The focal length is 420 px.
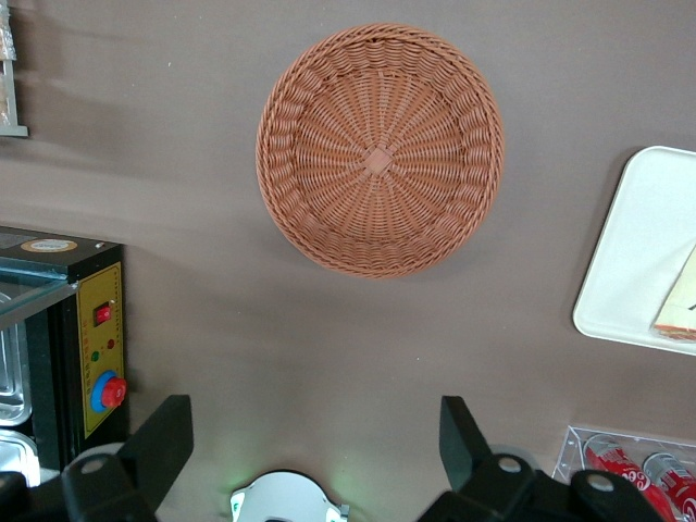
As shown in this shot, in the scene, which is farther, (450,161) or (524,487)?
(450,161)

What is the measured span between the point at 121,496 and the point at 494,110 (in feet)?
1.64

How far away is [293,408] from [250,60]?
0.51m

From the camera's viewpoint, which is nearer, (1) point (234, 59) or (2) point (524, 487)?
(2) point (524, 487)

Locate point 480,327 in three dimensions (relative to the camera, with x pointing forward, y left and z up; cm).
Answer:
(61.3, -18.8, -8.9)

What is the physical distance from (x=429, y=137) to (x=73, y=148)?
477mm

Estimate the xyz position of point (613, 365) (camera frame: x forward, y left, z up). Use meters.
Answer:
(0.619, -0.389, -0.147)

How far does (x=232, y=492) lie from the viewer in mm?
727

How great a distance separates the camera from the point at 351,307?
0.61 m

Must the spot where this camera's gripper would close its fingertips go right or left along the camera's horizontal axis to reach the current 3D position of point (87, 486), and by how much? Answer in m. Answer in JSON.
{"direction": "left", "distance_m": 0.050}

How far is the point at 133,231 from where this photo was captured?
59.8 centimetres

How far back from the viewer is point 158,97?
54.4 cm

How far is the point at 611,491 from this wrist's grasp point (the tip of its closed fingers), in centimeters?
10.0

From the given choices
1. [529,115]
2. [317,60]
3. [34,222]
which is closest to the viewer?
[317,60]

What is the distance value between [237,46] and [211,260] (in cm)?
28.4

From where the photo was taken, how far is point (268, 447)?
69.6cm

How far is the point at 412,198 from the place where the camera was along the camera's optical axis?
552 millimetres

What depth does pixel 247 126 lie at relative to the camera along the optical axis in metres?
0.55

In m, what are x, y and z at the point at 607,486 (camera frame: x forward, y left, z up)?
(0.092, -0.057, -0.049)

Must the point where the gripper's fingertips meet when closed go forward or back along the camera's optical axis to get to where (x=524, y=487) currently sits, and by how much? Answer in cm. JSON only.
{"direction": "back", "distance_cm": 6.8}

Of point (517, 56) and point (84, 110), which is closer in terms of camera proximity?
point (517, 56)

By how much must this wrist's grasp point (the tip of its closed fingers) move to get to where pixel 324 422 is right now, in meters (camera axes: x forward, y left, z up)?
(0.511, 0.030, -0.197)

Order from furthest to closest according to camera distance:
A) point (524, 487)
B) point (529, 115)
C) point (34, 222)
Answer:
point (34, 222), point (529, 115), point (524, 487)

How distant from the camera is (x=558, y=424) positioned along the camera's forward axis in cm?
65.4

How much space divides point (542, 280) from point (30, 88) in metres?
0.73

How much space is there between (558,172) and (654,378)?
0.35 m

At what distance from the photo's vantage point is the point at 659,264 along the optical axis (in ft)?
1.87
